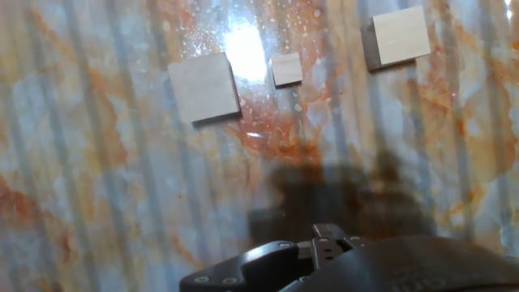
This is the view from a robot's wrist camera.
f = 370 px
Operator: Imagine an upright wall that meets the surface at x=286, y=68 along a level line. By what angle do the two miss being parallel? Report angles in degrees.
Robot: 87 degrees
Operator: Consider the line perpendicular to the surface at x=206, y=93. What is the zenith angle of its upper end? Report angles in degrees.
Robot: 1 degree
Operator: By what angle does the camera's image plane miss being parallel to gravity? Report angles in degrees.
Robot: 83 degrees
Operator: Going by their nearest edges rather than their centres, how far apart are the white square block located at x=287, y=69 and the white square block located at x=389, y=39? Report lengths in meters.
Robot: 0.071 m
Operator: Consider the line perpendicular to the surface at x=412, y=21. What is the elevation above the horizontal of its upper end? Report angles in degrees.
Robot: 89 degrees
